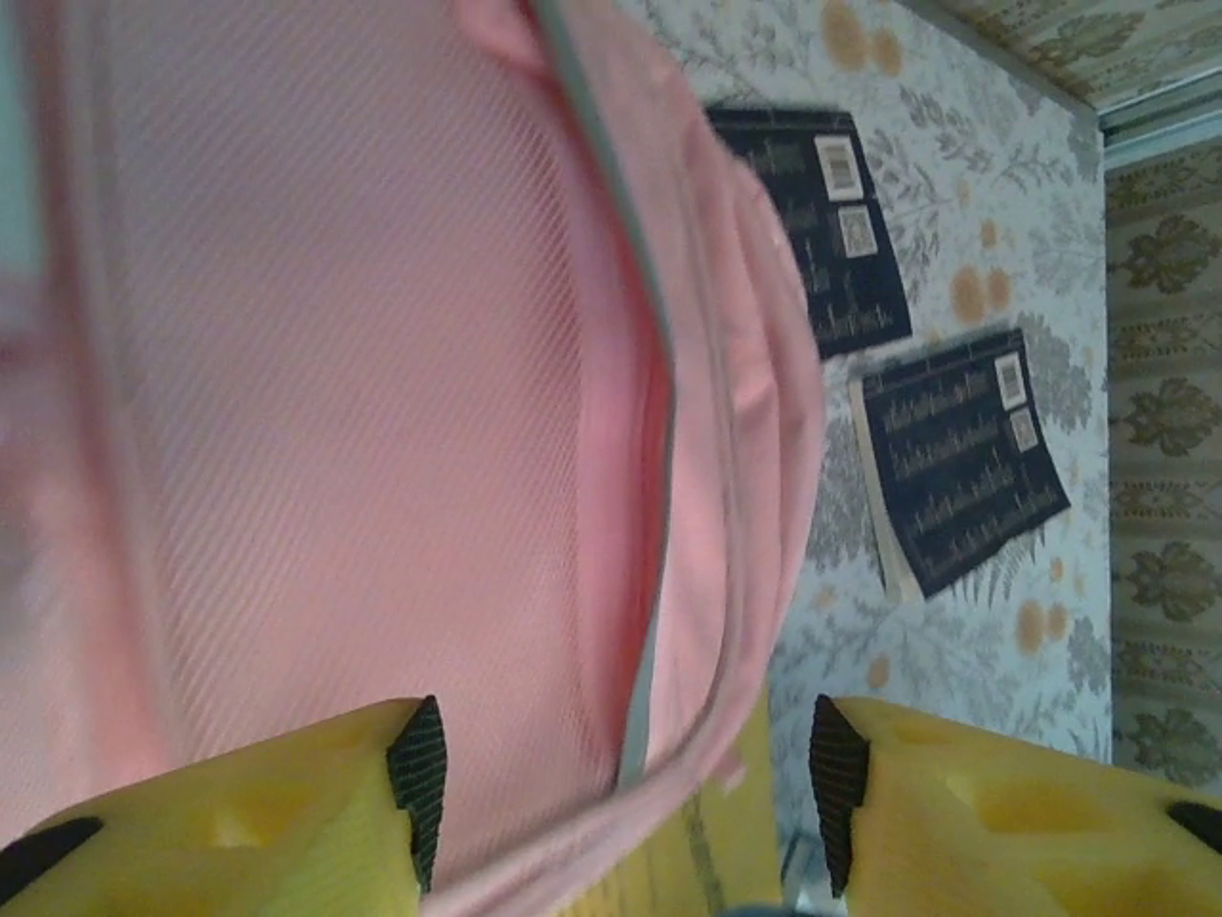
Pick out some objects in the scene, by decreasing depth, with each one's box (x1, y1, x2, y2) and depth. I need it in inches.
dark blue book: [850, 329, 1069, 600], 18.0 in
dark blue book: [708, 107, 911, 359], 15.1 in
yellow book: [558, 695, 781, 917], 13.0 in

